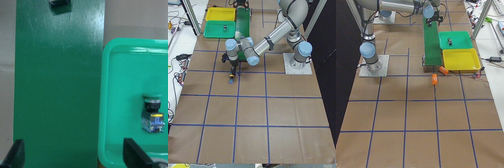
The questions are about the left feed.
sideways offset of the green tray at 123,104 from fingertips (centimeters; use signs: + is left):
-12.3
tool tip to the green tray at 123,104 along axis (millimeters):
193
